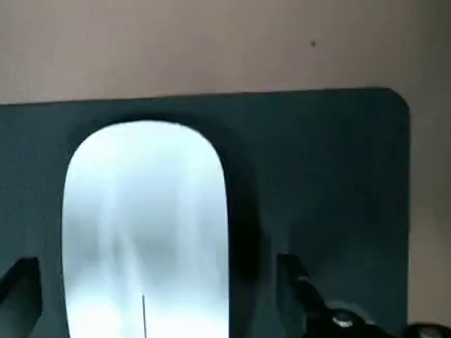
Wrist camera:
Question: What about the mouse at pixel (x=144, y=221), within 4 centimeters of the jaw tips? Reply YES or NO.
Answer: YES

